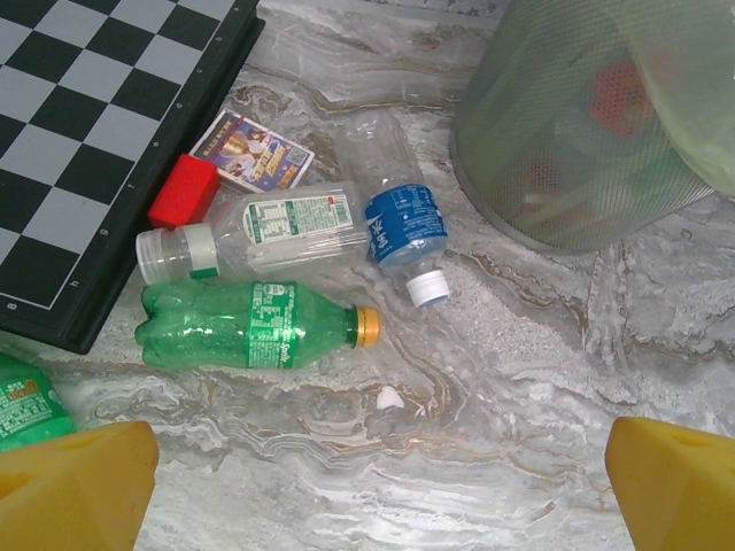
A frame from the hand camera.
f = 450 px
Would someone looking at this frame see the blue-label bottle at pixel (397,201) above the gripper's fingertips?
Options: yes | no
yes
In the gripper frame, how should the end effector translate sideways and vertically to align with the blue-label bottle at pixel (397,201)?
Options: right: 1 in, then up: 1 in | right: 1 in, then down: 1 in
right: 1 in, then down: 1 in
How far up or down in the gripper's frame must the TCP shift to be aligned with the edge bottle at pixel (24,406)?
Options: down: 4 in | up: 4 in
down: 4 in
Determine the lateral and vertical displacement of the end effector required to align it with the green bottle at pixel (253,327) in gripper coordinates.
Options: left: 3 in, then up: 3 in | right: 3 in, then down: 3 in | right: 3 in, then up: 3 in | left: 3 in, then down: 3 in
left: 3 in, then down: 3 in
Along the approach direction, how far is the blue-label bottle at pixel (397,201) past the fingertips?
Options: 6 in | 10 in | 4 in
10 in
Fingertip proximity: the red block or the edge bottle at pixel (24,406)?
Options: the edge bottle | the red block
the edge bottle
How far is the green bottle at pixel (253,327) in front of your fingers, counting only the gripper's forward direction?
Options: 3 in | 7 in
7 in
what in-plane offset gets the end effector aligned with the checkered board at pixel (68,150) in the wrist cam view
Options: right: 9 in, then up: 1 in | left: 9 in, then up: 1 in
left: 9 in, then up: 1 in
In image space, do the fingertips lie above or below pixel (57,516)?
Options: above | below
above
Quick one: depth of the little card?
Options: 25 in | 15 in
15 in
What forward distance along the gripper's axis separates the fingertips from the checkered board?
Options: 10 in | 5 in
10 in
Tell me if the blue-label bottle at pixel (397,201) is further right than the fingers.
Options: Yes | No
Yes
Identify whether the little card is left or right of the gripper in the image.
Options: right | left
left
